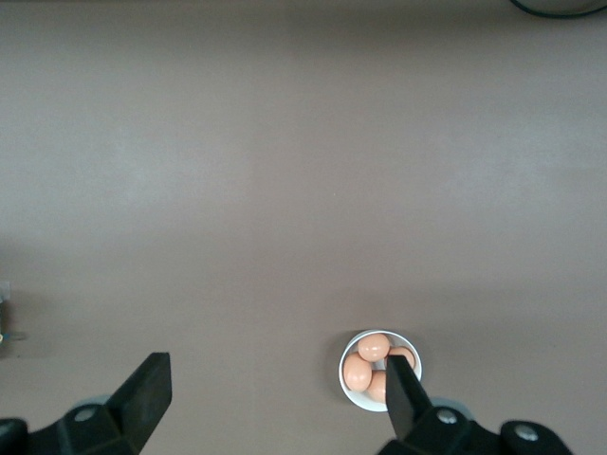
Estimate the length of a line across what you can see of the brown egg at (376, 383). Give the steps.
Real size ≈ 4.2 cm
Opposite edges: (376, 371), (376, 401)
Size in pixels = 401 - 371 = 30 px
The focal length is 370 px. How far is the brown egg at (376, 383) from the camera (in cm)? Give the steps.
Depth = focal length × real size / size in pixels = 370 × 4.2 / 30 = 51.8 cm
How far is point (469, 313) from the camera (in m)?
0.56
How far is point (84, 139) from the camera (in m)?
0.55
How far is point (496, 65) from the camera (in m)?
0.55
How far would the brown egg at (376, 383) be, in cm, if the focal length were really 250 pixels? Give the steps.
Depth = focal length × real size / size in pixels = 250 × 4.2 / 30 = 35.0 cm
